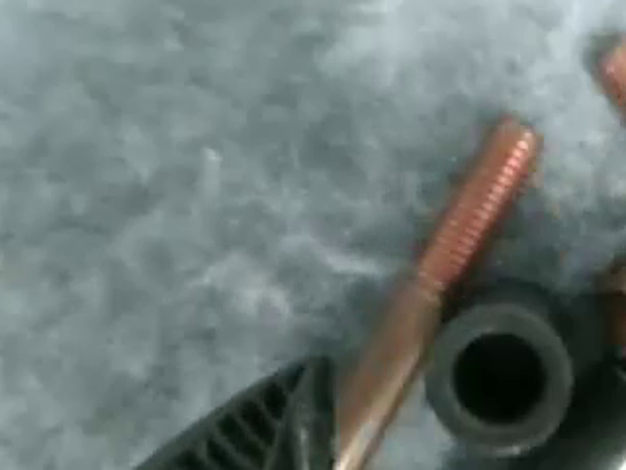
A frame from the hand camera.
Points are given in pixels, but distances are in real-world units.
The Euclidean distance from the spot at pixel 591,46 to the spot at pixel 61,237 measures 9.2 cm.
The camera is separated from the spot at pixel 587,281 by 12.9 cm.
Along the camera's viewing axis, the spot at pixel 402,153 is 13.7 cm out.
